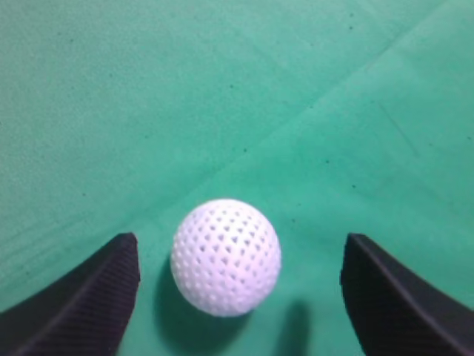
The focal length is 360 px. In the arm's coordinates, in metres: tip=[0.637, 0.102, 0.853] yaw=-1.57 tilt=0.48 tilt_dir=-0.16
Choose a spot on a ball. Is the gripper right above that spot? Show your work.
Ball: pixel (226, 256)
Spot straight below the gripper: (244, 261)
Gap right in the image ≈ -0.006 m
Gap up in the image ≈ 0.002 m
Image right, in the arm's axes = (cos(yaw), sin(yaw)) = (cos(-1.57), sin(-1.57)) = (0.001, -1.000)
Image up, in the arm's axes = (-sin(yaw), cos(yaw)) = (1.000, 0.001)
Move = gap right × image right + gap up × image up = -0.006 × (0.001, -1.000) + 0.002 × (1.000, 0.001) = (0.002, 0.006) m
New position = tip + move = (0.637, 0.102) + (0.002, 0.006) = (0.639, 0.108) m
Distance to move = √(0.002² + 0.006²) = 0.006 m
Lined up (within 0.02 m)? 0.006 < 0.02, so yes
